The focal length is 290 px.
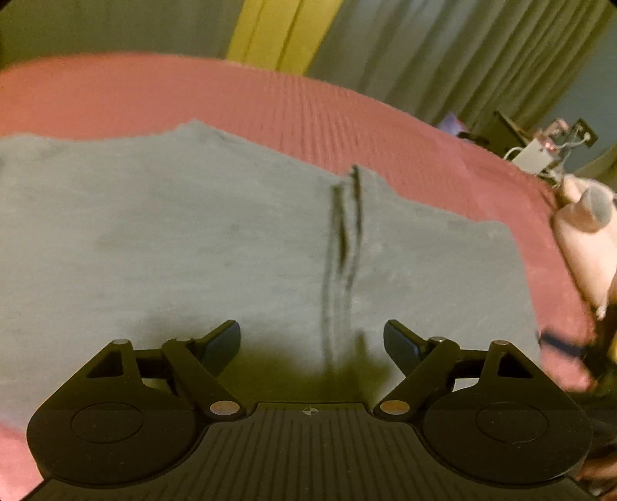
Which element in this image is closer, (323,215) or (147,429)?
(147,429)

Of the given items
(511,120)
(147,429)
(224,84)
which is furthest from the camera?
(511,120)

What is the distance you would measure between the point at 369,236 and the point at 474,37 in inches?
51.92

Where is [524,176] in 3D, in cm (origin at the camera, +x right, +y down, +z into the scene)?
(60.9, -21.8, 62.4)

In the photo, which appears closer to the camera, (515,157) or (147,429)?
(147,429)

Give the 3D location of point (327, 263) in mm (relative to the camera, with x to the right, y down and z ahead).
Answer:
(14, 7, 206)

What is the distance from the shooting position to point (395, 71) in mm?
1017

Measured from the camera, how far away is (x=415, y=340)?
0.10 meters

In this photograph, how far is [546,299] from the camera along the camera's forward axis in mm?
341

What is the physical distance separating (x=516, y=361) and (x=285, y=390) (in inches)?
4.77

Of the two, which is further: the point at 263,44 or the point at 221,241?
the point at 263,44

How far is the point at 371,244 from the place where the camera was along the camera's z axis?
0.752 feet

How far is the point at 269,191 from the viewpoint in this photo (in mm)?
224

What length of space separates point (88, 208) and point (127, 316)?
3.57 inches

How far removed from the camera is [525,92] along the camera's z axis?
1068 millimetres

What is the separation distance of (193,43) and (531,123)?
1849 millimetres

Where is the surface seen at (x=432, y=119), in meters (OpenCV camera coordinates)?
(0.615, -0.672, 1.235)

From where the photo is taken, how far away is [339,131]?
0.36m

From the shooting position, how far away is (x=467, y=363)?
8.2 centimetres

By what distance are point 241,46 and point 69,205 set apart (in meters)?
1.03

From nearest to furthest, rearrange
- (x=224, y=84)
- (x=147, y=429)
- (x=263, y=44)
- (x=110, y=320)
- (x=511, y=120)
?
(x=147, y=429) → (x=110, y=320) → (x=224, y=84) → (x=263, y=44) → (x=511, y=120)

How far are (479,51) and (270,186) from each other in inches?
53.98

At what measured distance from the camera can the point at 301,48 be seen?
0.90 meters
